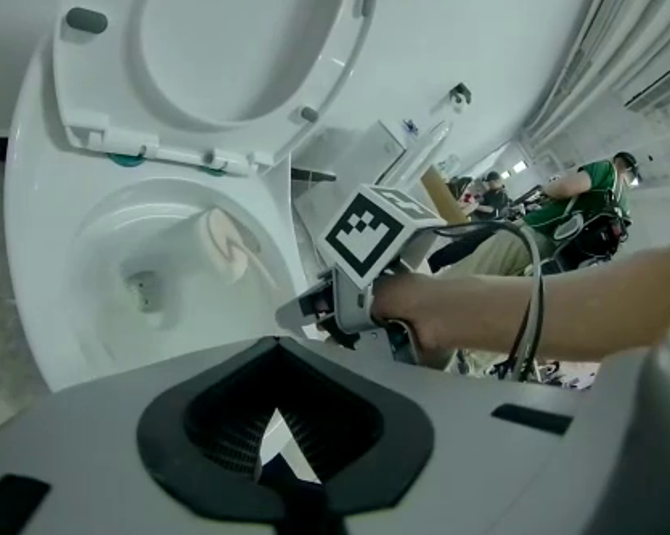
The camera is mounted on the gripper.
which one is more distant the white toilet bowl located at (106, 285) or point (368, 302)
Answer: The white toilet bowl located at (106, 285)
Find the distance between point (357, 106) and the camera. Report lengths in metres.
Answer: About 0.974m
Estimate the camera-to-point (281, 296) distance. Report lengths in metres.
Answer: About 0.404m
